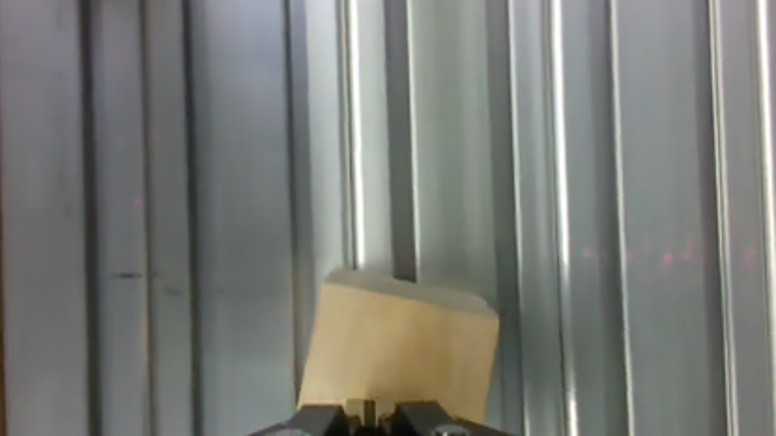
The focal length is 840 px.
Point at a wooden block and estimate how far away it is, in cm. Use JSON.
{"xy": [402, 348], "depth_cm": 26.7}
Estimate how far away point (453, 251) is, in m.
0.328
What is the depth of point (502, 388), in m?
0.326
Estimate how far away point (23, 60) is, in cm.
32.9
